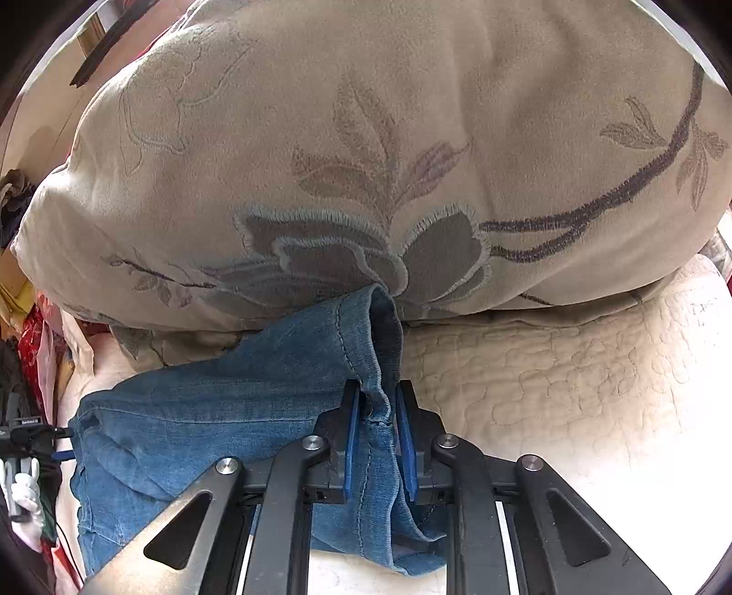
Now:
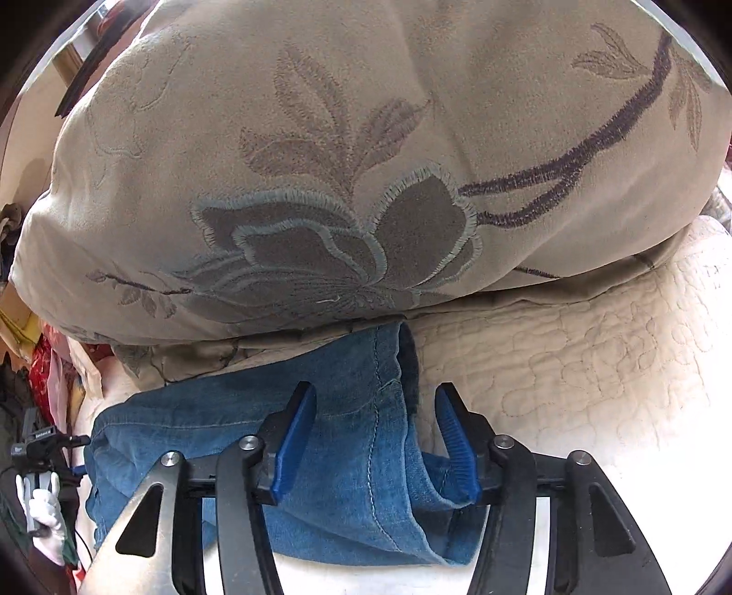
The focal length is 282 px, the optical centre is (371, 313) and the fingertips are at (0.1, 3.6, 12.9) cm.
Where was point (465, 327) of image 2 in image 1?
[463, 341]
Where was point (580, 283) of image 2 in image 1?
[572, 310]
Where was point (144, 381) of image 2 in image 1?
[142, 363]
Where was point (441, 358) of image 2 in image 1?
[439, 367]
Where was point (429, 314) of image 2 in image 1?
[431, 325]
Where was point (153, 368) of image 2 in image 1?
[152, 351]
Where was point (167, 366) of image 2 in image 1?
[167, 350]
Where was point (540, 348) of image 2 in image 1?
[530, 366]
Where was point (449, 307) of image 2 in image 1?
[451, 321]
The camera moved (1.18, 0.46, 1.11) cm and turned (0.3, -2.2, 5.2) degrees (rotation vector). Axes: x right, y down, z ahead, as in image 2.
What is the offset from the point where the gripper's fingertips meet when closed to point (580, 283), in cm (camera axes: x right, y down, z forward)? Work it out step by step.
In image 1: (572, 310)
Lens distortion: too large to triangulate
Estimated depth ≈ 14.1 cm
Right of the camera ≈ 13.1 cm
Down from the camera ≈ -1.9 cm
Offset = (right, down, depth) - fingertips = (13.1, -1.9, 14.1) - (0.1, 3.6, 12.9) = (13.0, -5.5, 1.2) cm
If I closed now, would that point be between the fingertips? no
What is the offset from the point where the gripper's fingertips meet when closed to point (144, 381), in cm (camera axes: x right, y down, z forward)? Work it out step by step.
In image 1: (142, 363)
Lens distortion: too large to triangulate
Estimated depth ≈ 22.6 cm
Right of the camera ≈ -24.7 cm
Down from the camera ≈ 7.4 cm
Offset = (right, down, depth) - fingertips = (-24.7, 7.4, 22.6) - (0.1, 3.6, 12.9) = (-24.8, 3.8, 9.7) cm
If I closed now, would that point be between the fingertips? no
